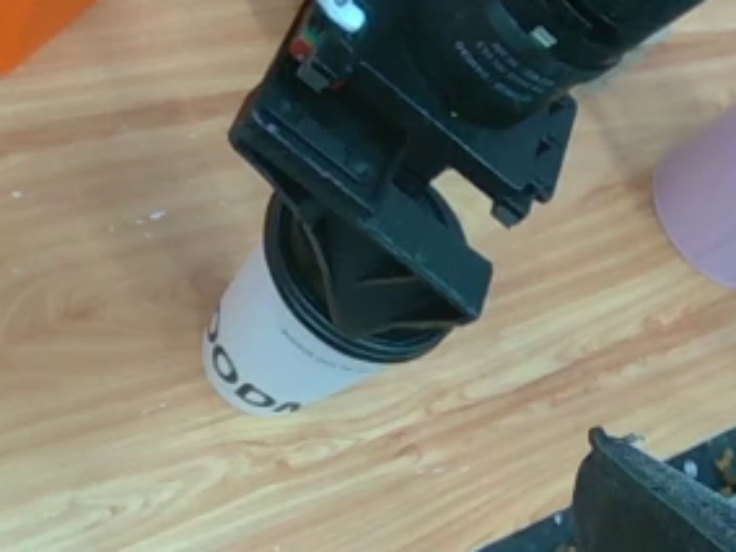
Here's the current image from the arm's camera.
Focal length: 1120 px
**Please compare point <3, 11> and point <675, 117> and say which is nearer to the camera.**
Point <3, 11> sits closer.

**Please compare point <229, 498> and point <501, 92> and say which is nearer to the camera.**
Point <501, 92> sits closer.

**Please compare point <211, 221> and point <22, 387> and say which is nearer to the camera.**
Point <22, 387> sits closer.

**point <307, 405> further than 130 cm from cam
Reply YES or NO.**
NO

